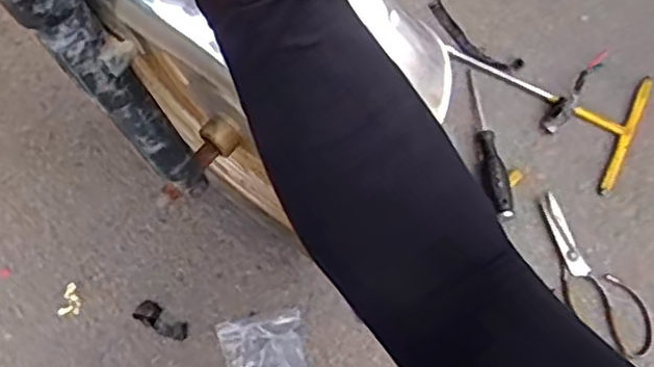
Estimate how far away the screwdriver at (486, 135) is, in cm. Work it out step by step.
Opposite edges: (466, 74), (514, 212)
Physical span parallel to the image plane ≈ 19.0 cm
Span in the image = √((514 - 466)² + (212 - 74)²) = 146 px
Focal length ≈ 670 px
Distance from the camera = focal length · physical span / span in the image = 670 · 19.0 / 146 = 87.2 cm
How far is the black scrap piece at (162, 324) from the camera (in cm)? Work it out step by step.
Opposite edges: (137, 305), (187, 338)
Physical span parallel to the image plane ≈ 7.0 cm
Span in the image = √((187 - 137)² + (338 - 305)²) = 60 px
Distance from the camera = focal length · physical span / span in the image = 670 · 7.0 / 60 = 78.2 cm
